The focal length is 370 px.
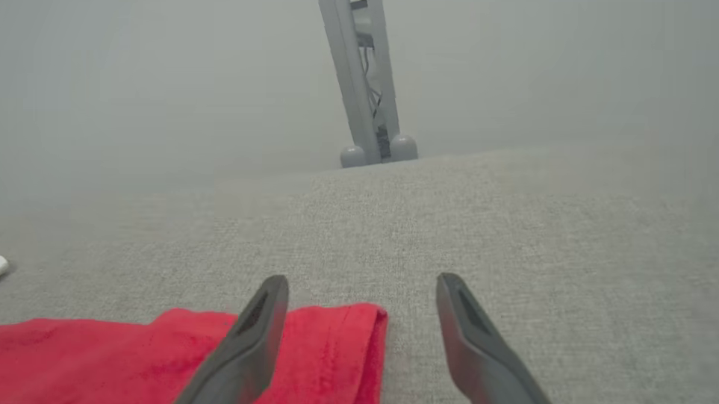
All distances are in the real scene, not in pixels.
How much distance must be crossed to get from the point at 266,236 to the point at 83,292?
0.370 feet

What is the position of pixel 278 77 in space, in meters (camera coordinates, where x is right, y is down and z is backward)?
(-0.112, -0.168, -0.528)

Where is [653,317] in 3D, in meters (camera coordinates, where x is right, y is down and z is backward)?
(0.110, 0.043, -0.131)

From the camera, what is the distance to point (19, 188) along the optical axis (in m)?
0.663

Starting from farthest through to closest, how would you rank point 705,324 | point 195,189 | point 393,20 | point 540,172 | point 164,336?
1. point 393,20
2. point 195,189
3. point 540,172
4. point 164,336
5. point 705,324

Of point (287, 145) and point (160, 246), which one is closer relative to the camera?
point (160, 246)

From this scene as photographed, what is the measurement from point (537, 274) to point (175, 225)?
0.750 ft

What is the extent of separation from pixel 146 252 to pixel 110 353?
8.7cm

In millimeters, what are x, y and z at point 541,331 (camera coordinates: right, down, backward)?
(69, 49, -134)

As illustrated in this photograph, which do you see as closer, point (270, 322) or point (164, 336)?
point (270, 322)

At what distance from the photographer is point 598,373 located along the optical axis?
117mm

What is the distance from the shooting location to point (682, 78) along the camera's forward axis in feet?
1.553

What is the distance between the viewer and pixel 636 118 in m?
0.511

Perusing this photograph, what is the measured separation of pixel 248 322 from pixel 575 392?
0.353 feet

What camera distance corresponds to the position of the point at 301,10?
479 millimetres

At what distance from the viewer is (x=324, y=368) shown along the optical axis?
0.435 ft

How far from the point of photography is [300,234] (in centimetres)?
21.5

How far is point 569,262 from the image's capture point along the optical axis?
6.29 inches

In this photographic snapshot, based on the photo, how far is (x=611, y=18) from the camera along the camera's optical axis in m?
0.449

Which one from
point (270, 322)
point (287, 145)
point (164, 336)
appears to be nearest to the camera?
point (270, 322)

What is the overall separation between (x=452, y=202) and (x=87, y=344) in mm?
201

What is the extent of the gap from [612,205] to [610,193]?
1.1 cm

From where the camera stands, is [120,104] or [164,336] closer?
[164,336]
